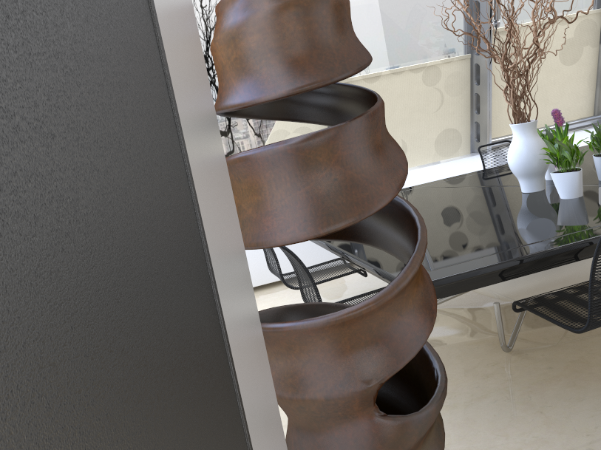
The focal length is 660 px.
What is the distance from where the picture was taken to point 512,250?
115 inches

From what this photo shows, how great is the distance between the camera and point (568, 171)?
12.2ft

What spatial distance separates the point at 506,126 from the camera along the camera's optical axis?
6889mm

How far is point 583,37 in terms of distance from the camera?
6.73m

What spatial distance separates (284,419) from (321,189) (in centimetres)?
228

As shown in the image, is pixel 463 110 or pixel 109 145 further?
pixel 463 110

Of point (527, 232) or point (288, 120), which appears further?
point (527, 232)

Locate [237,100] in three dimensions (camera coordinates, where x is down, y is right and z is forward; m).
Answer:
(-0.27, -0.14, 1.43)

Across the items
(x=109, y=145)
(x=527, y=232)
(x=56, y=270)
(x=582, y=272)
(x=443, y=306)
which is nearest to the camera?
(x=56, y=270)

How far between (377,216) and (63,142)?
4.97 ft

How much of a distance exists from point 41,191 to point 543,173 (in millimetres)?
4125

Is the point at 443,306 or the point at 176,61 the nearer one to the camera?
the point at 176,61

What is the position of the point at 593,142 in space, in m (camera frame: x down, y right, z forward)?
(-0.50, 1.78, 4.04)

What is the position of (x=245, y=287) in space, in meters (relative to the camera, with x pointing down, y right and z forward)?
(0.09, -0.08, 0.93)

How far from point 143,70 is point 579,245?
272 centimetres

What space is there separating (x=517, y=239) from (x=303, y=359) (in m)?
1.89

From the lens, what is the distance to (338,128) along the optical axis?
1394 millimetres

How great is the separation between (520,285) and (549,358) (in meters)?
0.52

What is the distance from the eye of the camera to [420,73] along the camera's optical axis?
635 centimetres

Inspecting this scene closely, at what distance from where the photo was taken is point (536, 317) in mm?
4131

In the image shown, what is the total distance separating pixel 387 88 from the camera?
20.7ft

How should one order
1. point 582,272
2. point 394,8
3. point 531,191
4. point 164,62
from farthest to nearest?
point 394,8 → point 531,191 → point 582,272 → point 164,62

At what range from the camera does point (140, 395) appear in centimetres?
32
